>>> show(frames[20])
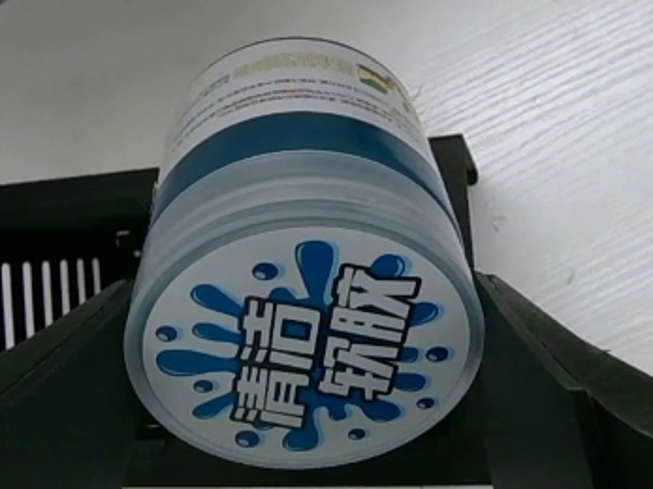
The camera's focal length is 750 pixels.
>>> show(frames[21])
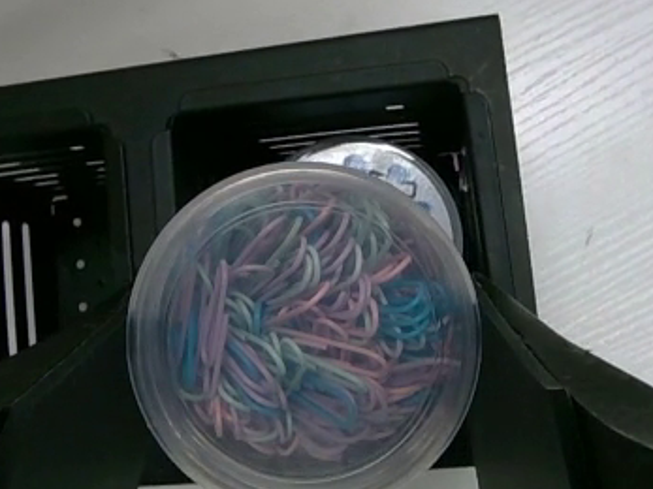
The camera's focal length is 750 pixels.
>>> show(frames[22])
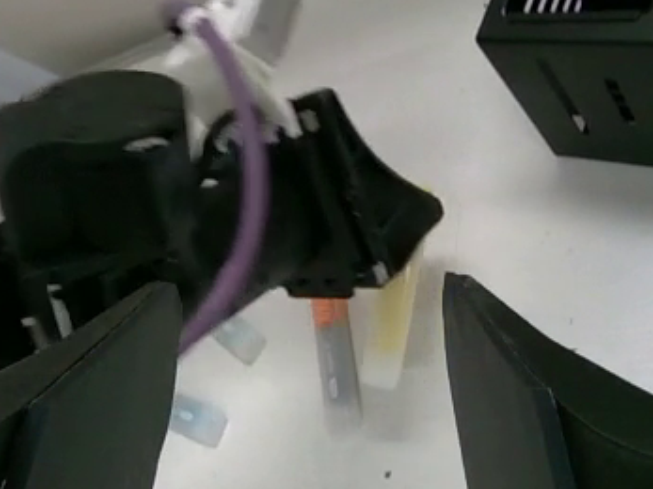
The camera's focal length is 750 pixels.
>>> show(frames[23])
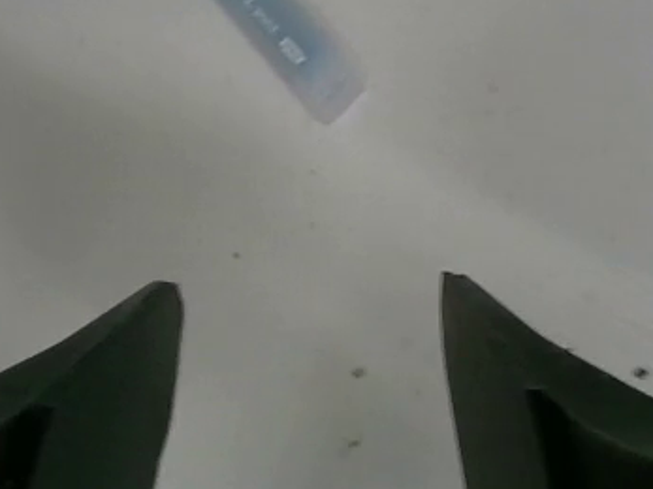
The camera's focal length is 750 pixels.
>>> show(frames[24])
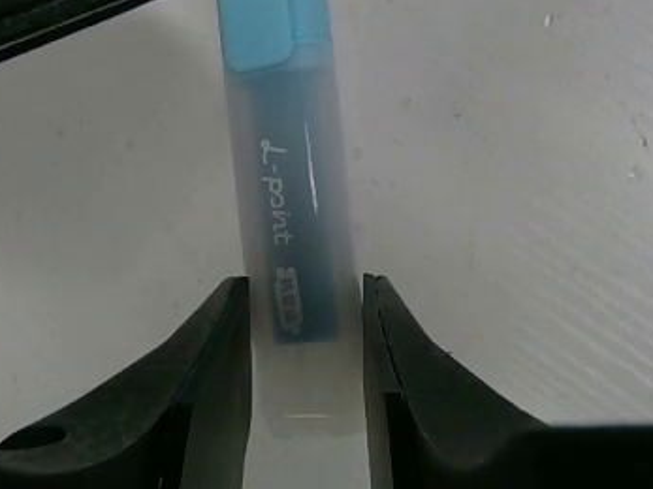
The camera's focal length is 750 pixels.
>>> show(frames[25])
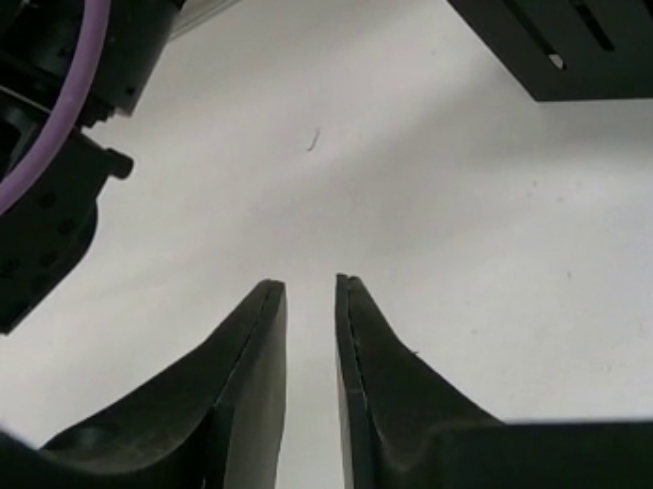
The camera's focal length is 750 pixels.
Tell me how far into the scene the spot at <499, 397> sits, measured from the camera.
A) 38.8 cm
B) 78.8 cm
A) 38.8 cm
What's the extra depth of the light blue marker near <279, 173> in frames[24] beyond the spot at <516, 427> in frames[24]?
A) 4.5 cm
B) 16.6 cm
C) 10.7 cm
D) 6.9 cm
D) 6.9 cm
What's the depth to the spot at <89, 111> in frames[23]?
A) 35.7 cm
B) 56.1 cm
A) 35.7 cm
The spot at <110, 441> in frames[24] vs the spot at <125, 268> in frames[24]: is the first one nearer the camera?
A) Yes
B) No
A) Yes
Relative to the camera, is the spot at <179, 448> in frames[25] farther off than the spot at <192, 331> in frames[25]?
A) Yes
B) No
B) No
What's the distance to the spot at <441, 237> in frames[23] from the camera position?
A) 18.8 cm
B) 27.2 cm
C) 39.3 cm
B) 27.2 cm
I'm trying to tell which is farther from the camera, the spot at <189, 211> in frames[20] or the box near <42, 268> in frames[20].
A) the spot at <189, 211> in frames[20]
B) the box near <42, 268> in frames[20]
B) the box near <42, 268> in frames[20]
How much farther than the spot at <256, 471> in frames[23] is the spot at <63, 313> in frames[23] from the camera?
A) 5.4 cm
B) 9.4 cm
A) 5.4 cm
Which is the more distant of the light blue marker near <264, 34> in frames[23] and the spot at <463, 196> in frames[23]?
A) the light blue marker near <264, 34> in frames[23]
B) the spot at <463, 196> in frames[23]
A) the light blue marker near <264, 34> in frames[23]
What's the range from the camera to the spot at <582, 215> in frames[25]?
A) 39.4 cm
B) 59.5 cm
A) 39.4 cm
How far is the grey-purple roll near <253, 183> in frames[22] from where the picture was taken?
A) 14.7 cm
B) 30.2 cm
B) 30.2 cm
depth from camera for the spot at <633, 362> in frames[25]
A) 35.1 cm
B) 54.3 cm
A) 35.1 cm
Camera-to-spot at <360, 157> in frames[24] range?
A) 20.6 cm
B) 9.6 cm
A) 20.6 cm
